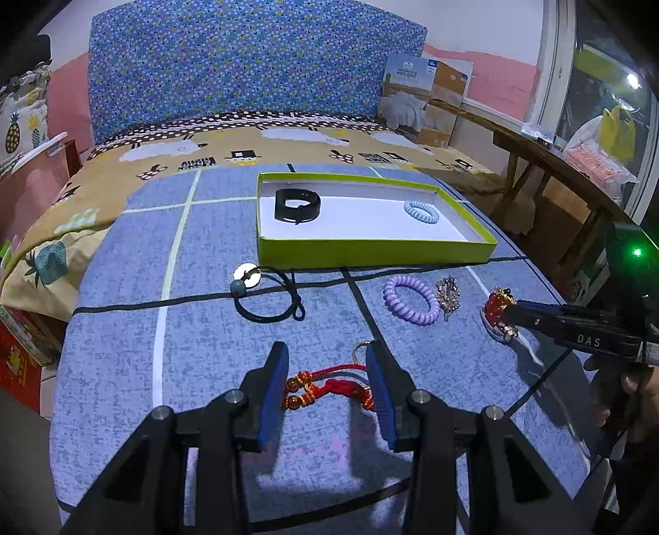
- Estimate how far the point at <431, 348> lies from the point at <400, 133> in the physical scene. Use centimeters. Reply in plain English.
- My estimate is 141.5 cm.
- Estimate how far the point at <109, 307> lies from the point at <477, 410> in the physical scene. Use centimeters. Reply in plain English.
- My estimate is 29.8 cm.
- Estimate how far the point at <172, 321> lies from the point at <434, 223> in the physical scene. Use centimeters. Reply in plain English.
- My estimate is 33.2 cm.
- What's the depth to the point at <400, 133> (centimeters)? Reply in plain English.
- The camera is 121.7 cm from the point at <400, 133>.
